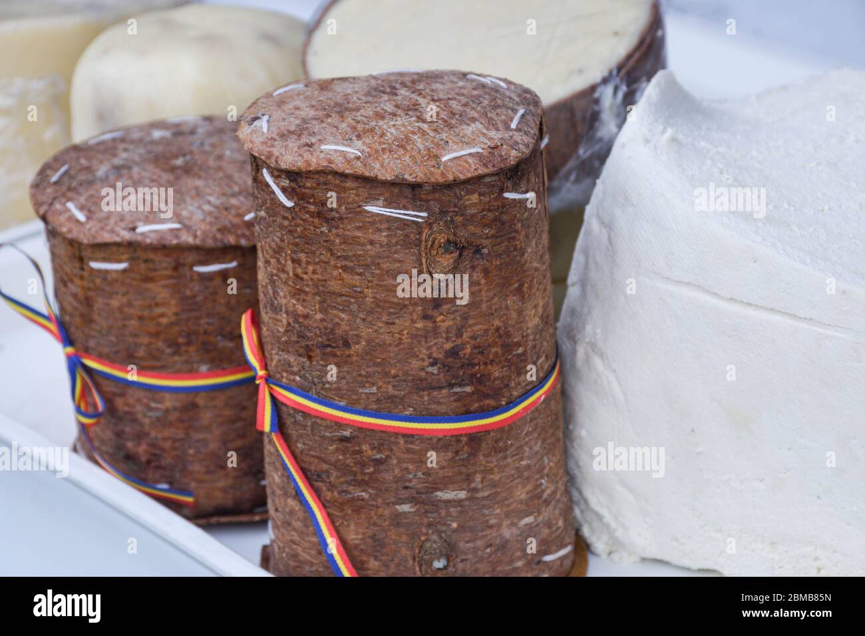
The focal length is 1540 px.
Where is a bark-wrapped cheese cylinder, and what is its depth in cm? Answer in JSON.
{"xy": [397, 341], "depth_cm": 52.0}
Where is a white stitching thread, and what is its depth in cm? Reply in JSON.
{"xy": [397, 213], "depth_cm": 49.9}
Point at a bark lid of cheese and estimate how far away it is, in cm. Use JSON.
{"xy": [396, 124], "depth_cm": 50.8}
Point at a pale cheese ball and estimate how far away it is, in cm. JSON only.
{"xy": [182, 66], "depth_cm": 78.4}
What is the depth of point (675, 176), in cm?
54.9
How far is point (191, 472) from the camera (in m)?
0.624
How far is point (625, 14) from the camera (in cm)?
67.8
